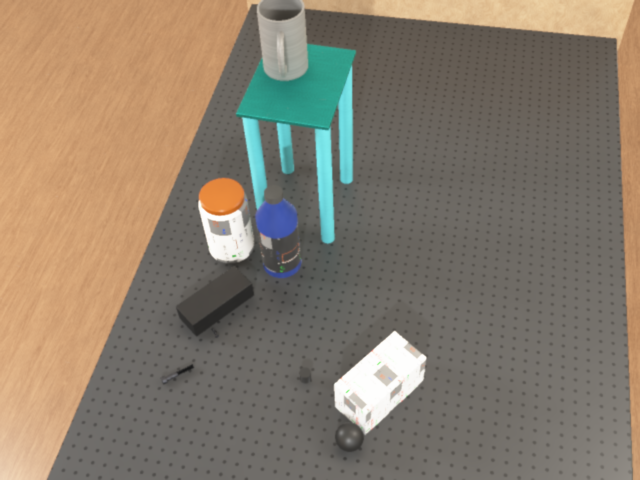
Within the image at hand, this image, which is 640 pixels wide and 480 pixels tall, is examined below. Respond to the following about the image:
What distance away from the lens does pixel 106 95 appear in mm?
2812

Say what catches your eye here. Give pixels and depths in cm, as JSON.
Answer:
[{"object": "box", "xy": [379, 382], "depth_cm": 114.7}, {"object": "jar", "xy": [226, 220], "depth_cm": 128.8}]

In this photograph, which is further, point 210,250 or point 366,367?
point 210,250

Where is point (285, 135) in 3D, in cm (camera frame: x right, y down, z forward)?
(-6.4, -19.3, 143.4)

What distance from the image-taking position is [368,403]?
1.127 metres

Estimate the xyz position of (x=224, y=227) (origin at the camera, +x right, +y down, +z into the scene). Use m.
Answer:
(-0.160, -0.021, 1.301)

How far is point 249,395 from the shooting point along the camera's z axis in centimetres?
122.6

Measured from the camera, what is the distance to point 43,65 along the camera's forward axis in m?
2.930

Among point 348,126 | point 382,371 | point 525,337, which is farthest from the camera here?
point 348,126

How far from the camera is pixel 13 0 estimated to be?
3.195m

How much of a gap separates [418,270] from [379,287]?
78 millimetres

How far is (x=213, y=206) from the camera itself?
1279 mm

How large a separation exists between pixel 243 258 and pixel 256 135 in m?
0.248

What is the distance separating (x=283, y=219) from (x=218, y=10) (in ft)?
6.805

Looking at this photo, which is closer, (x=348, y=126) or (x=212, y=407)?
(x=212, y=407)

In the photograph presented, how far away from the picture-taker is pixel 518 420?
1183 mm

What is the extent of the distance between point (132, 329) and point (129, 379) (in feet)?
0.309

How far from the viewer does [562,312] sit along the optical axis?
1.298 m
